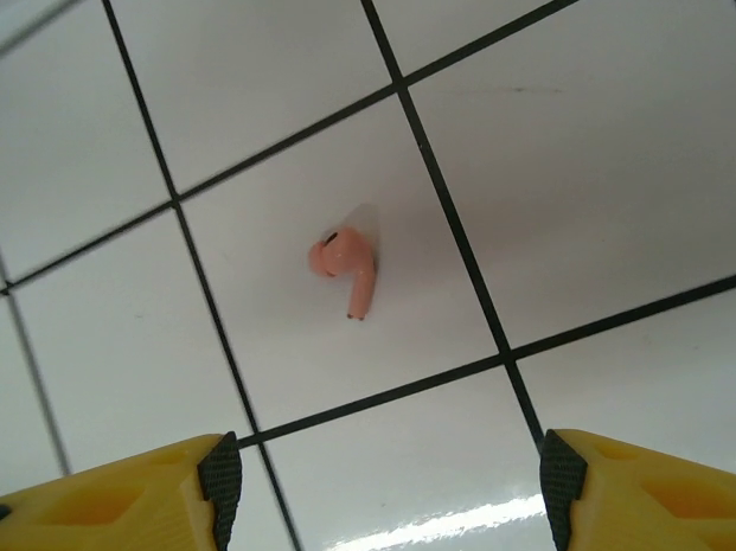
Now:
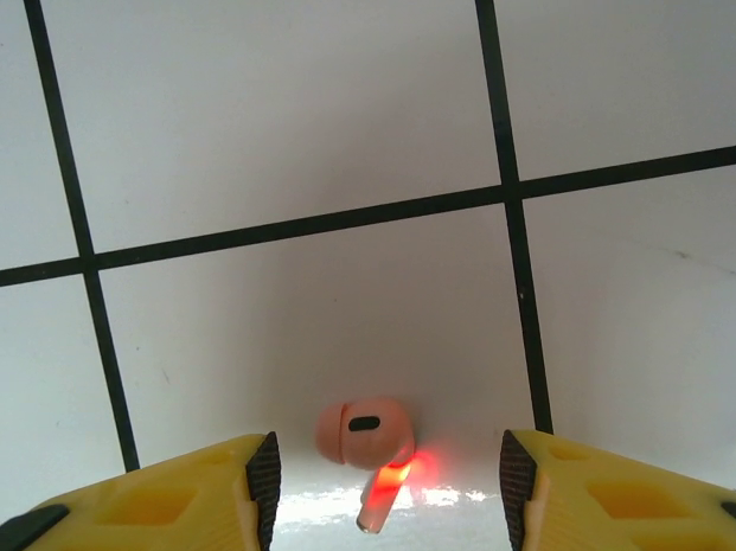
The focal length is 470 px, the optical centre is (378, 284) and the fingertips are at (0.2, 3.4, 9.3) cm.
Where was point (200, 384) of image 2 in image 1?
[245, 255]
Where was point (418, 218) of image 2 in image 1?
[350, 117]
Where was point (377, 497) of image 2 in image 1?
[358, 295]
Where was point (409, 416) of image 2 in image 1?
[367, 242]
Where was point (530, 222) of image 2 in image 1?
[415, 99]
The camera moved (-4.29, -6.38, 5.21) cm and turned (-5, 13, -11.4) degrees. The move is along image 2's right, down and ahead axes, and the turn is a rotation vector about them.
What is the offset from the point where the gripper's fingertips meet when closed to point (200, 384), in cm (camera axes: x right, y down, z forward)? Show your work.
Same point in image 1: (245, 255)
Lens distortion: small
Corrected for the turn = (245, 255) rotated by (5, -13, 11.4) degrees = (132, 169)
Disparity in y = 169 - 384 = -215 px
Pixels from centre = 169 - 284 = -115 px
Depth = (focal length * move down - pixels from centre * move ahead) / disparity = (470 * (-6.38) - (-115) * 5.21) / (-215) = (-2998.6 - (-599.15)) / (-215) = -2399.45 / (-215) = 11.2 cm
Right of the camera = (x - centre x) * depth / focal length = (200 - 378) * 11.2 / 470 = -4.2 cm
Down from the camera = (y - centre y) * depth / focal length = (384 - 284) * 11.2 / 470 = 2.4 cm
Offset = (right, down, depth) - fingertips = (-4.2, 2.4, 11.2) - (0.2, 3.4, 9.3) = (-4.4, -1.0, 1.9) cm
Between the fingers? no
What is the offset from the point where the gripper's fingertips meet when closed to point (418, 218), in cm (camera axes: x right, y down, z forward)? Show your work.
Same point in image 1: (350, 117)
Lens distortion: small
Corrected for the turn = (350, 117) rotated by (5, -13, 11.4) degrees = (278, 49)
Disparity in y = 49 - 218 = -169 px
Pixels from centre = 49 - 284 = -235 px
Depth = (focal length * move down - pixels from centre * move ahead) / disparity = (470 * (-6.38) - (-235) * 5.21) / (-169) = (-2998.6 - (-1224.35)) / (-169) = -1774.25 / (-169) = 10.5 cm
Right of the camera = (x - centre x) * depth / focal length = (418 - 378) * 10.5 / 470 = 0.9 cm
Down from the camera = (y - centre y) * depth / focal length = (218 - 284) * 10.5 / 470 = -1.5 cm
Offset = (right, down, depth) - fingertips = (0.9, -1.5, 10.5) - (0.2, 3.4, 9.3) = (0.7, -4.9, 1.2) cm
Between the fingers? no
